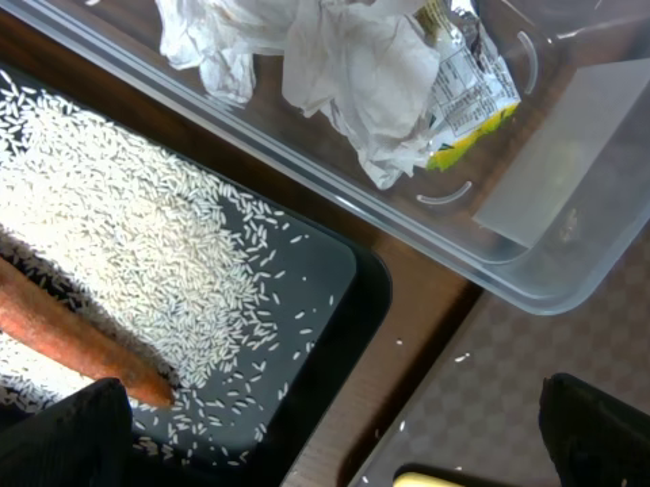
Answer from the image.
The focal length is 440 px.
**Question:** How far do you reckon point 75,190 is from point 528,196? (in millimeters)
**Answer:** I'd say 218 mm.

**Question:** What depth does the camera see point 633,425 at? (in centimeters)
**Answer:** Roughly 6.9 cm.

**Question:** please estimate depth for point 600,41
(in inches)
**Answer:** Looks like 8.7 in.

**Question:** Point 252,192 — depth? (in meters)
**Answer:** I'd say 0.225 m.

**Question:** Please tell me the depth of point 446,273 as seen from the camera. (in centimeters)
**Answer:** The depth is 25.2 cm.

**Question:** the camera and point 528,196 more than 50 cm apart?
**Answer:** Nope

